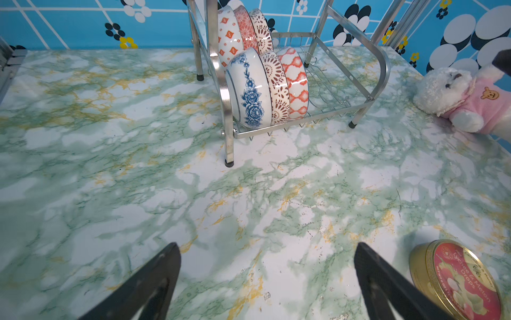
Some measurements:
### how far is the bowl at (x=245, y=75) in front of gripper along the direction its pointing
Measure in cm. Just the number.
19.1

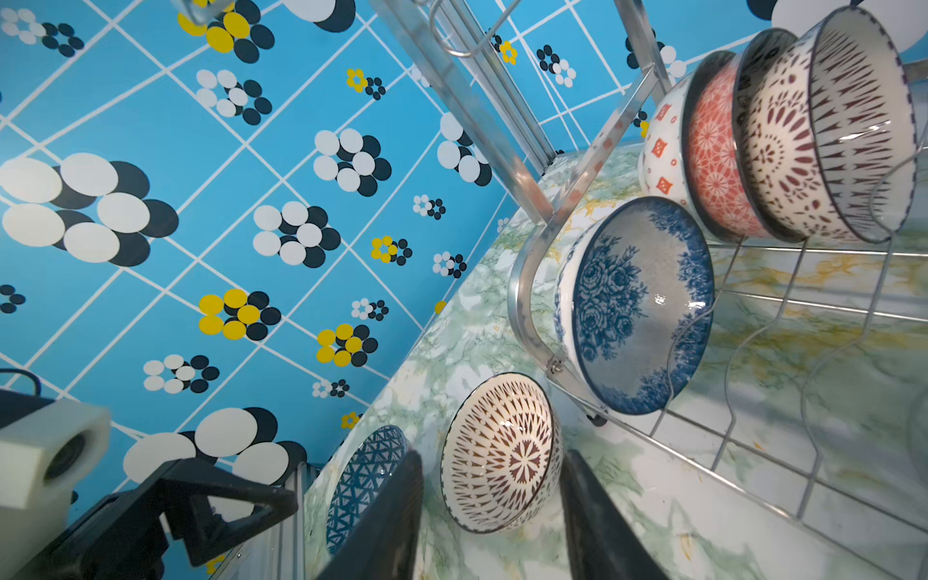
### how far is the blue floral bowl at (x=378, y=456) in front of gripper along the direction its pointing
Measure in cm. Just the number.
19.6

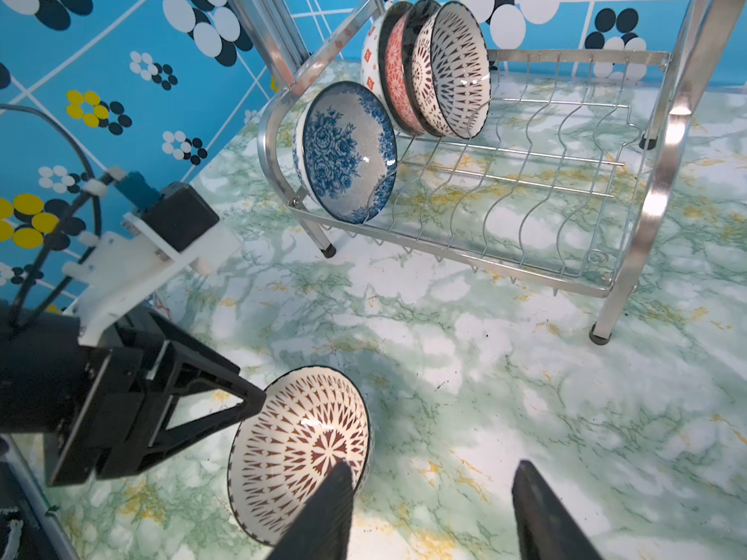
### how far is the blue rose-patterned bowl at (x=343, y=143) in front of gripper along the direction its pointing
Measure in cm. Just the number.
32.0

